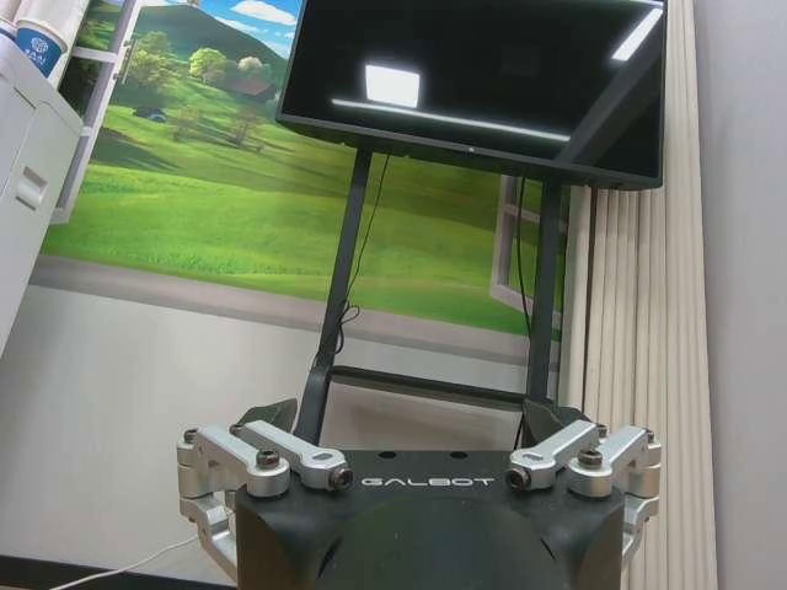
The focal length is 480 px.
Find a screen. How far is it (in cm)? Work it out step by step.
Pixel: (474, 73)
Endpoints: (283, 89), (662, 94)
Size in pixels = sqrt((662 - 283)^2 + (94 - 89)^2) = 379 px
True size ≈ 93.7 cm
Distance from the camera = focal length * true size / size in pixels = 480 * 93.7 / 379 = 118.7 cm
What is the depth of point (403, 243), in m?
1.321
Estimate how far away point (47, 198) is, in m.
1.020
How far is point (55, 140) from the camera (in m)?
1.012
